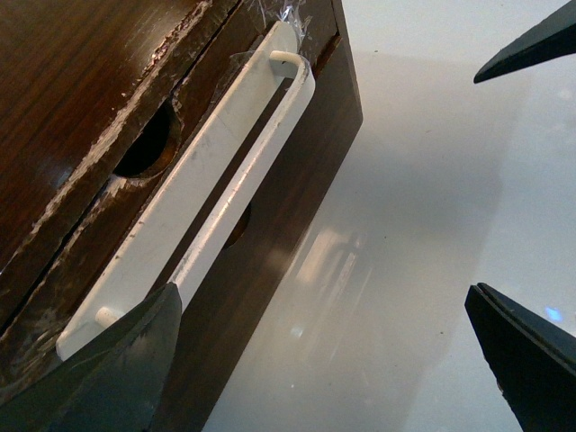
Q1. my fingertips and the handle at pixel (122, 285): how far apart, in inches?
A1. around 4in

